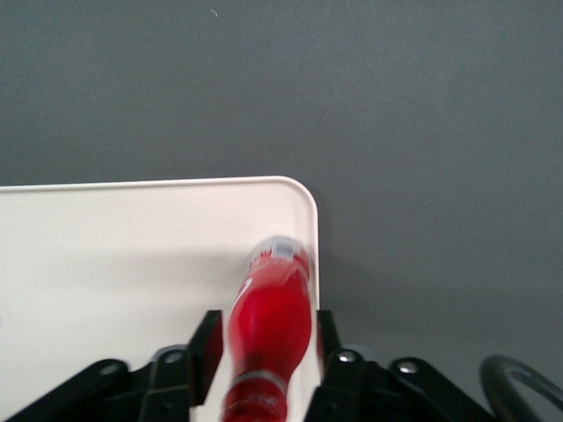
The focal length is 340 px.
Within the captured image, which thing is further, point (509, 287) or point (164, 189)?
point (509, 287)

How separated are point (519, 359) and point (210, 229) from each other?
32.5 cm

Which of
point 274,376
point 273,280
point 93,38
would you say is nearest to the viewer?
point 274,376

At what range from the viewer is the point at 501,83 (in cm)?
28.0

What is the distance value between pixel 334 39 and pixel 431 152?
0.410 ft

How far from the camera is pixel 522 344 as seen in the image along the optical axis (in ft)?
1.071

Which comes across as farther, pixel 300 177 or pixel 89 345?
pixel 89 345

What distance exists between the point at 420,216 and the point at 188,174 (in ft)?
0.680

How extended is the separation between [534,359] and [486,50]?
29.4 centimetres

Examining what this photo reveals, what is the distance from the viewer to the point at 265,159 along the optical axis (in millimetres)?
291

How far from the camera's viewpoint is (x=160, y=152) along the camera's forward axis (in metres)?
0.290

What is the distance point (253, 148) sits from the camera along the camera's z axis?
0.950 feet

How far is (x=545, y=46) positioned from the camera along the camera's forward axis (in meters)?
0.275

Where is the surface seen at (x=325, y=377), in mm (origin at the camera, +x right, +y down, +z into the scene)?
(12, 48, 97)

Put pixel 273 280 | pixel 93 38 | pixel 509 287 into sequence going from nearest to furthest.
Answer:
pixel 273 280 → pixel 93 38 → pixel 509 287

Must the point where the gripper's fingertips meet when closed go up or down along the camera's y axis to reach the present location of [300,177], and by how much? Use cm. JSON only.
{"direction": "up", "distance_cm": 8.3}

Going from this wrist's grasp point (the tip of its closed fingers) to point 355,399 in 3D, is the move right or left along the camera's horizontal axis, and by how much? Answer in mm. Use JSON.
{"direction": "right", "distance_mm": 26}

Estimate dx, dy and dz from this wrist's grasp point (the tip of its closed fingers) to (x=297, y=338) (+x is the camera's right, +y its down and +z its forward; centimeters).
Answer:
(1.5, 0.6, 0.1)

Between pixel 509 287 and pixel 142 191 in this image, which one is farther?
pixel 509 287

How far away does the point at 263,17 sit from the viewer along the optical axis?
270mm

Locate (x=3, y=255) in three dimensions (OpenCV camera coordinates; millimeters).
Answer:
(-256, 40, 305)

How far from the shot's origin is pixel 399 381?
0.310 ft

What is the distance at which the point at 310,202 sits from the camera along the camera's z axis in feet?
0.969

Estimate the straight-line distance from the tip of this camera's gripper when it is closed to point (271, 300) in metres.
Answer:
0.016

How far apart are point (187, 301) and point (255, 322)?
178mm

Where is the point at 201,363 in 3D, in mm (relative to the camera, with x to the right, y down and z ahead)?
(-30, 55, 123)

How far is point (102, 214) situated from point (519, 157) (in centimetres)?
36.9
